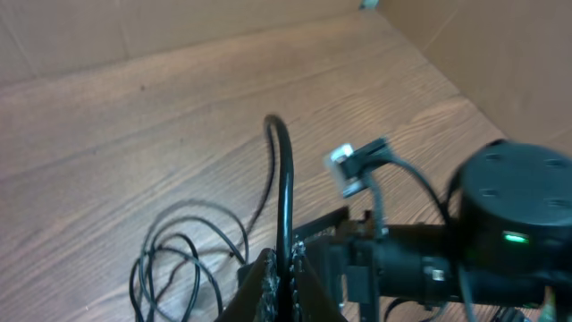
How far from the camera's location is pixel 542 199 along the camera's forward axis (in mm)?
146

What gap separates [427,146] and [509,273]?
0.532m

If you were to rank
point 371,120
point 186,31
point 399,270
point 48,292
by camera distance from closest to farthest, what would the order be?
1. point 399,270
2. point 48,292
3. point 186,31
4. point 371,120

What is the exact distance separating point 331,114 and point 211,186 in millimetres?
300

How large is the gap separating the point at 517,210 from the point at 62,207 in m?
0.494

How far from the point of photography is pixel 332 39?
76.1cm

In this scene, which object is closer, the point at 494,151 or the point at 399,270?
the point at 494,151

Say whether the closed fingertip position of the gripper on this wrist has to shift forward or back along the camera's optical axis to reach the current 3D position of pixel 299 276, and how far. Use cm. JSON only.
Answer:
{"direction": "back", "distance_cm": 2.3}

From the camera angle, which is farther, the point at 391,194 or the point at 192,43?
the point at 192,43

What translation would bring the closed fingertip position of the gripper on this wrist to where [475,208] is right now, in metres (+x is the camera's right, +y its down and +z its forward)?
(0.103, -0.008, 0.060)

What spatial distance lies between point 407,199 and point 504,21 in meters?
0.499

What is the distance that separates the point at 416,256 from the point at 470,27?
762 mm

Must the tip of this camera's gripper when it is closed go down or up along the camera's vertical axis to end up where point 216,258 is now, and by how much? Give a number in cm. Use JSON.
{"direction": "down", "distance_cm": 10.5}

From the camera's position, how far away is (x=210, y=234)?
16.94 inches

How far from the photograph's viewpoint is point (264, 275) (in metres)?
0.073

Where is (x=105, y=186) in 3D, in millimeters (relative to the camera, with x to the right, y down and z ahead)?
(-266, 36, 423)

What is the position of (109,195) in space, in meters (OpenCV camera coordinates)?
(-0.258, 0.049, 0.419)

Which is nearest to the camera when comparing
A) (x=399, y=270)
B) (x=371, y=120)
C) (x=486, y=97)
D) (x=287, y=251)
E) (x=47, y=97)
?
(x=287, y=251)

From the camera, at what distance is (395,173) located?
1.937 ft

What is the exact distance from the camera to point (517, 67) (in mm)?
688

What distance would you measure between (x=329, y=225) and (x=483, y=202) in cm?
16.4

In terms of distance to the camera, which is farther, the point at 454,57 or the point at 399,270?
the point at 454,57

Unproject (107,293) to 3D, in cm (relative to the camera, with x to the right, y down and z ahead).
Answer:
(-22.5, 16.6, 36.0)

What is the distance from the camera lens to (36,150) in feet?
1.381

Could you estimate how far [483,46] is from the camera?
0.723 m

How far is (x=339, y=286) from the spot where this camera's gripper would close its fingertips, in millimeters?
108

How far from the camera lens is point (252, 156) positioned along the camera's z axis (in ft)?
1.695
